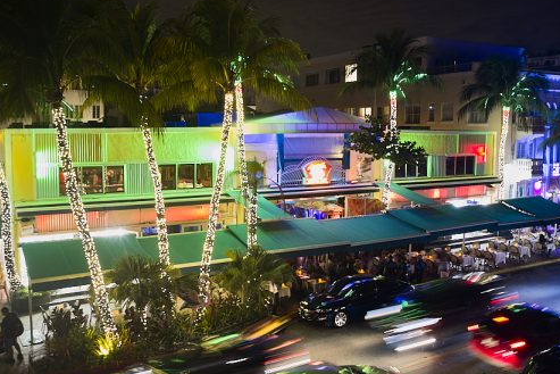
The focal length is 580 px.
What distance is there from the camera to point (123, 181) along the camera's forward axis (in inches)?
903

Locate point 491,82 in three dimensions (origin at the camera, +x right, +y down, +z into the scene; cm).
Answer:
(1271, -629, 3477)

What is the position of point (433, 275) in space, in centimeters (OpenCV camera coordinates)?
(670, 386, 2541)

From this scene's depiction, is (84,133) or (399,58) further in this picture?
(399,58)

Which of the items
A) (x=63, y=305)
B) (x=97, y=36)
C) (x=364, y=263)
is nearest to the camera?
(x=97, y=36)

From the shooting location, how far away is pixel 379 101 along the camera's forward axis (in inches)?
1763

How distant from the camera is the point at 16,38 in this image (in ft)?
45.7

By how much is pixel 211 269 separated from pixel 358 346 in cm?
543

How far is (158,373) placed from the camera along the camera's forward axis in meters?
13.7

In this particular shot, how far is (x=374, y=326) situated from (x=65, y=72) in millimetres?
12098

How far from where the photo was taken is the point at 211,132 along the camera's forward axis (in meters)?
24.6

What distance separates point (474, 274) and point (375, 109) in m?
21.4

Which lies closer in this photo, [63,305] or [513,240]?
[63,305]

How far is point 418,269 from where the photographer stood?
79.8 feet

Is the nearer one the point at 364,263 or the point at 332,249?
the point at 332,249

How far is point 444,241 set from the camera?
29.5 m

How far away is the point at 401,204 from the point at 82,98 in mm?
29329

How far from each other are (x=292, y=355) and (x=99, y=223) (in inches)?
391

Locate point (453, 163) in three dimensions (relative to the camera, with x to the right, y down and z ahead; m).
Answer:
(10.22, -1.41, 34.09)

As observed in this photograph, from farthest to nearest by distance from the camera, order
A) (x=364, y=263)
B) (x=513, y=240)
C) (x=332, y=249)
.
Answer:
(x=513, y=240), (x=364, y=263), (x=332, y=249)

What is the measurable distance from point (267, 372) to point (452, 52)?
119 ft

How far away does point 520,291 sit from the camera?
2316 cm

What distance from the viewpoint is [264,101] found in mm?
51242
